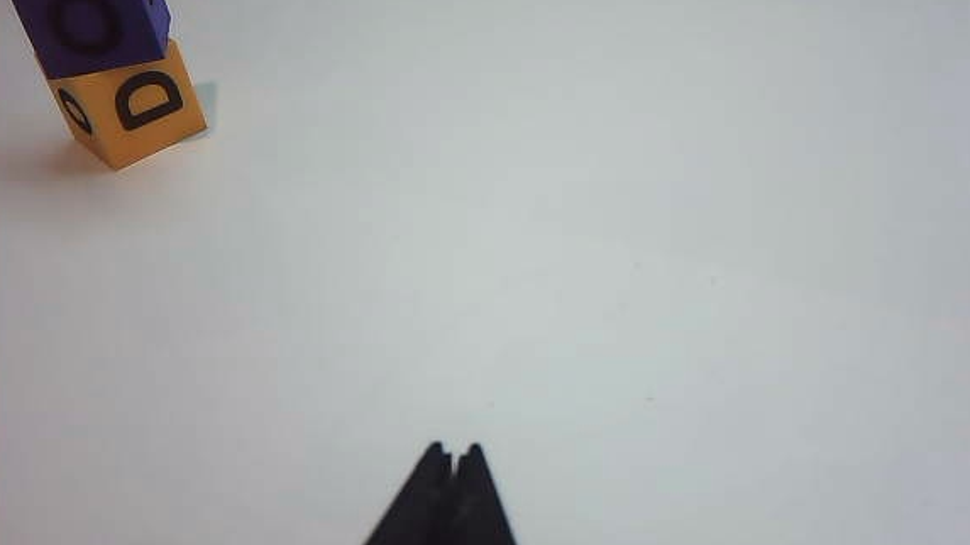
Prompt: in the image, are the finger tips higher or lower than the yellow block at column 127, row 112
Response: lower

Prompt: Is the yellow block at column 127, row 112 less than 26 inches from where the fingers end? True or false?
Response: true

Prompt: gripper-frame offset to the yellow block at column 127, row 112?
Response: 7.5 inches to the left; 3.4 inches down; 10.5 inches forward

